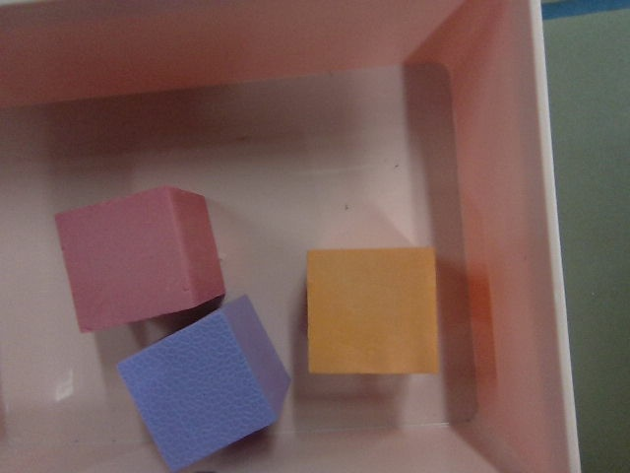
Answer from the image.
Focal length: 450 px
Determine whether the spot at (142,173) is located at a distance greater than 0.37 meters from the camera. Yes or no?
no
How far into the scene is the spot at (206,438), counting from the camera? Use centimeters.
Maybe 22.5 centimeters.
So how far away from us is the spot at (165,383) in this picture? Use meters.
That's 0.226 meters.
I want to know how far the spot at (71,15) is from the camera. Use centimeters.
20.3 centimeters.
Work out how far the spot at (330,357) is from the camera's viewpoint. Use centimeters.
Roughly 22.1 centimeters.
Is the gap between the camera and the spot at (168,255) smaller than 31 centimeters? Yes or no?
yes
